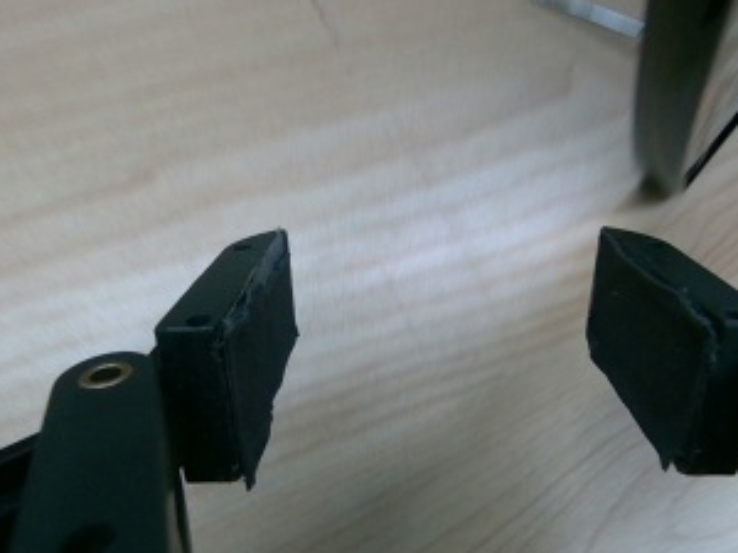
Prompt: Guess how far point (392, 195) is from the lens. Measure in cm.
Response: The depth is 14.6 cm.

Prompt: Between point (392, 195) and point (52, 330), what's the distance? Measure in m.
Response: 0.088 m

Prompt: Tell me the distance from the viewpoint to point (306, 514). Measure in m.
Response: 0.109 m or so.

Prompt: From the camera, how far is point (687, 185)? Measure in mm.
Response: Estimated at 149 mm.

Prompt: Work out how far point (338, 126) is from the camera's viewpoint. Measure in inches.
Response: Its depth is about 6.2 in.

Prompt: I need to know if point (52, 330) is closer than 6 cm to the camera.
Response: No

